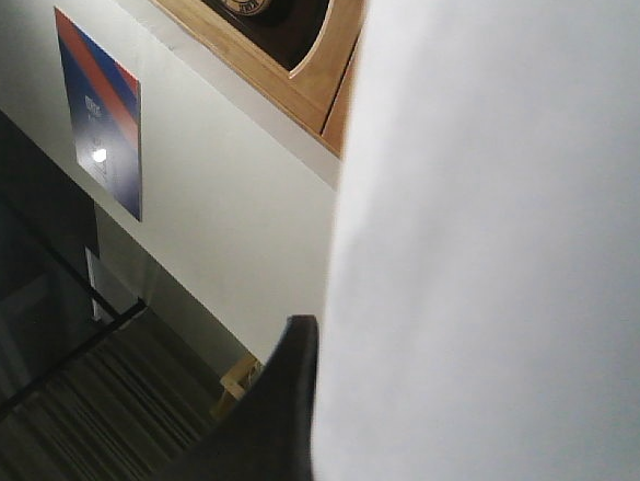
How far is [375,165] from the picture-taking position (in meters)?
0.065

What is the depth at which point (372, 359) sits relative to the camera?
7.5cm

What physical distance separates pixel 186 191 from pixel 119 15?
0.429 metres

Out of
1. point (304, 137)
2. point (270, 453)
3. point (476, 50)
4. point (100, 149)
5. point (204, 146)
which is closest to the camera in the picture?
point (476, 50)

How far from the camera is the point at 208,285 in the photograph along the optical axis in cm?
160.2

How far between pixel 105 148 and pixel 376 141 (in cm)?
158.9

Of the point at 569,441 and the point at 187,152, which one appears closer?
the point at 569,441

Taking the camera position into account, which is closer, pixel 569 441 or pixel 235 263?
pixel 569 441

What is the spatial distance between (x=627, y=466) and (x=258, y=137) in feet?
3.367

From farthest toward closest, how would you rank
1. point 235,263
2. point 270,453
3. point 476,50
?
point 235,263, point 270,453, point 476,50

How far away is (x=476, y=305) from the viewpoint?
2.41 inches

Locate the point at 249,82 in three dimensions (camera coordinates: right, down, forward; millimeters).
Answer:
(-130, -293, 994)

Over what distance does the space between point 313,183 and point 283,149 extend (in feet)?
0.284

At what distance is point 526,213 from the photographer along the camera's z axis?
5.5 cm

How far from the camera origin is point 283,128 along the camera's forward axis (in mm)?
1004

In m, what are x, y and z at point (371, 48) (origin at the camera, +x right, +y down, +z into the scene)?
(0.006, -0.022, 0.062)

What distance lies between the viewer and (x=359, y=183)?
6.8cm

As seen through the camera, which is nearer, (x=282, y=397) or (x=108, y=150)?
(x=282, y=397)

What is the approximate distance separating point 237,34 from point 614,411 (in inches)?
38.48

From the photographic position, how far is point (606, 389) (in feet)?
0.203

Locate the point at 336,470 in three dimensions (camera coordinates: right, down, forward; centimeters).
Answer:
(0.2, 3.4, 8.1)

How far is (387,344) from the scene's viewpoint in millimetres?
71

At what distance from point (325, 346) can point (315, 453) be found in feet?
0.051
